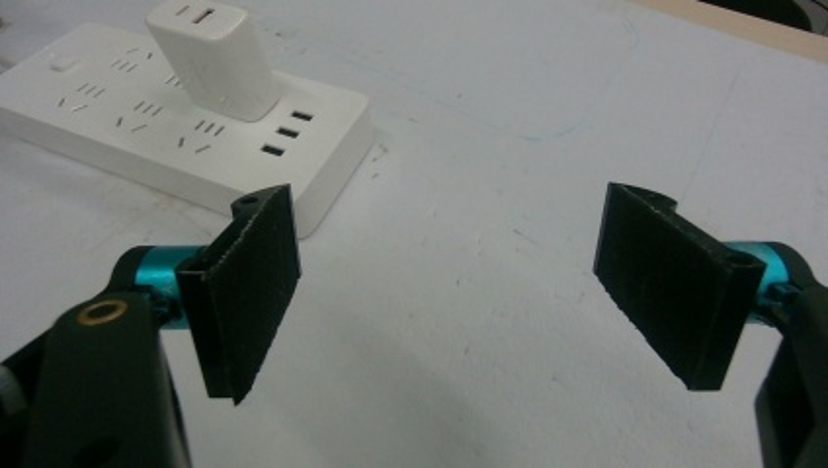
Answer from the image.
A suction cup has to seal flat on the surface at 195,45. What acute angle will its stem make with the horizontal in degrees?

0 degrees

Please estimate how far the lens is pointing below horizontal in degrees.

55 degrees

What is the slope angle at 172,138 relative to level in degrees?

1 degree

